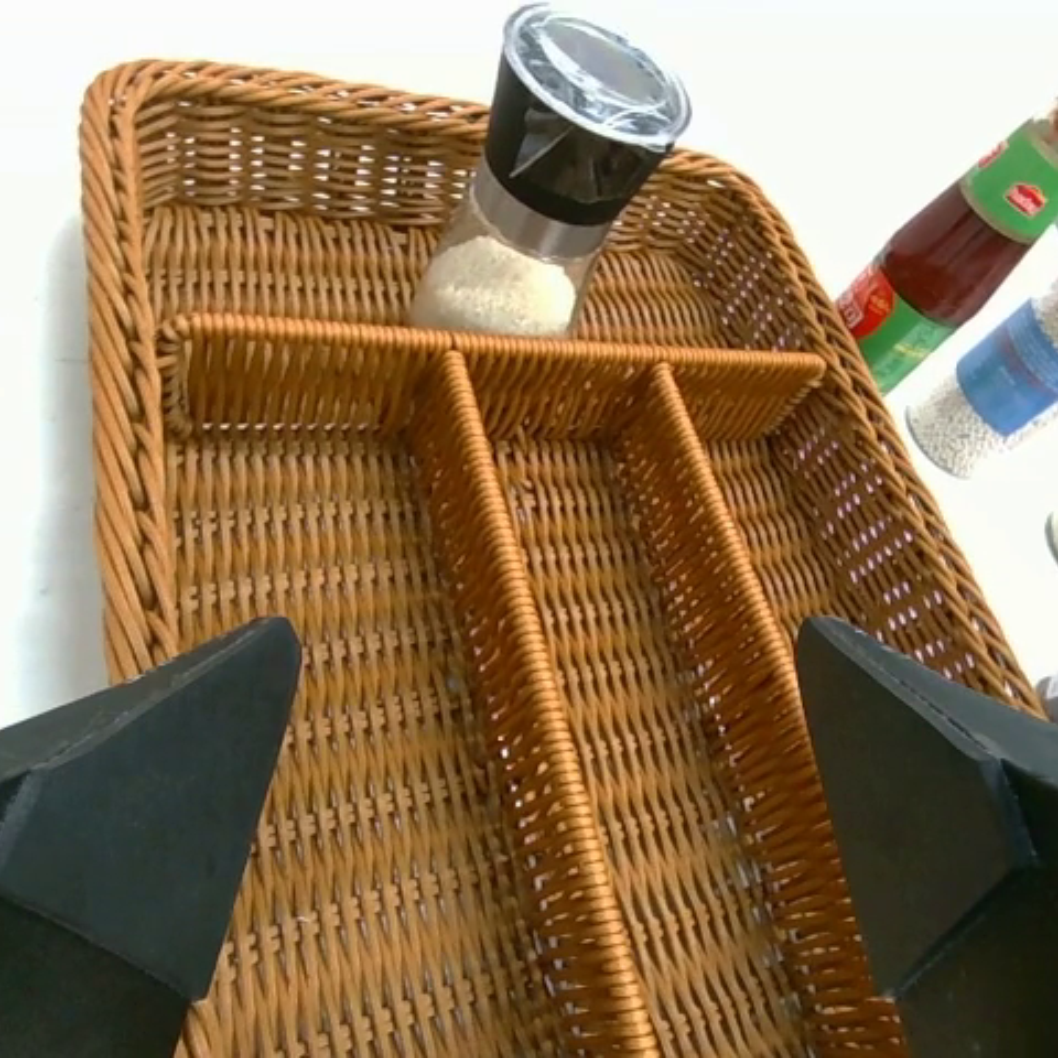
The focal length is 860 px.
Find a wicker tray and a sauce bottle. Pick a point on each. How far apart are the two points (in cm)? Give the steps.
Wicker tray: pixel (545, 838), depth ≈ 24.0 cm
Sauce bottle: pixel (942, 265), depth ≈ 36.2 cm
Difference in the image plane ≈ 25.9 cm
Depth difference = 36.2 - 24.0 = 12.2 cm
Total distance = sqrt(difference in the image plane^2 + depth difference^2) = sqrt(25.9^2 + 12.2^2) = 28.6 cm
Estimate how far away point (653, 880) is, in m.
0.278
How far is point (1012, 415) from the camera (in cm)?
42.8
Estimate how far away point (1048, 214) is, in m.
0.341
